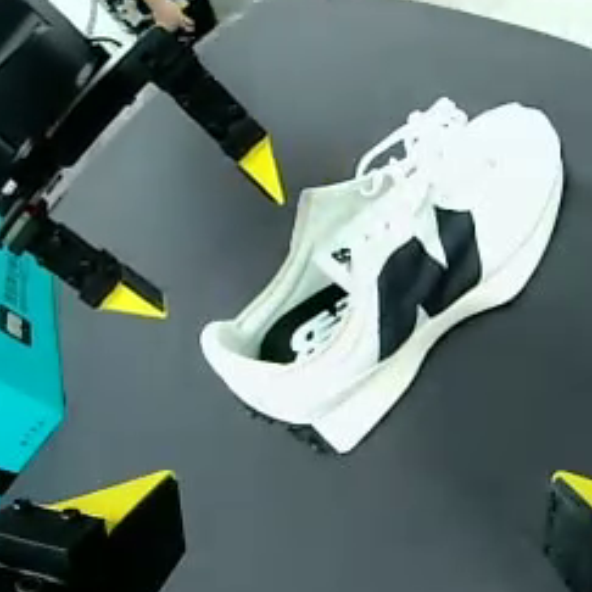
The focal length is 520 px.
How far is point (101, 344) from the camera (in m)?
0.562
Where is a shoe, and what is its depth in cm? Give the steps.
Pixel: (437, 232)
Edges: (327, 187), (455, 324)
Size in pixels = sqrt((455 - 327)^2 + (324 - 187)^2) = 187 px
Physical size: about 12.1 cm
Distance from the camera = focal length * physical size / size in pixels = 520 * 12.1 / 187 = 33.6 cm
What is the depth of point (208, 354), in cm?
29.2
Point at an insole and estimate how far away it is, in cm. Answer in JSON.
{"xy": [308, 325], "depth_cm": 34.6}
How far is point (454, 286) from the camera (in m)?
0.320
